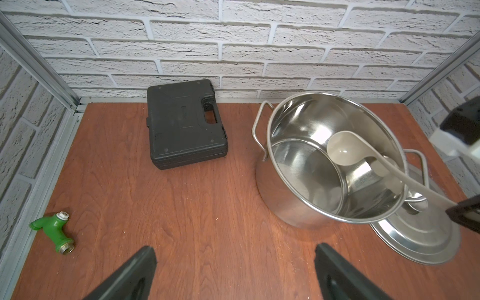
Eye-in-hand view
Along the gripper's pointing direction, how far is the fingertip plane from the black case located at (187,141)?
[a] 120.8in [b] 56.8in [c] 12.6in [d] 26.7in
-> [c]
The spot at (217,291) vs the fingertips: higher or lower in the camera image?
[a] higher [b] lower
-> [b]
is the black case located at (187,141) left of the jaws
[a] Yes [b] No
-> [a]
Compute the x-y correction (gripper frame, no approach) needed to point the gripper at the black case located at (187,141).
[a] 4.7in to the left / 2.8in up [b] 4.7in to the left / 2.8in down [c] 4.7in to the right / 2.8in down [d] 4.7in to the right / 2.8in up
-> [b]
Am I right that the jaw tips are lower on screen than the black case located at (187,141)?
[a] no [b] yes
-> [b]
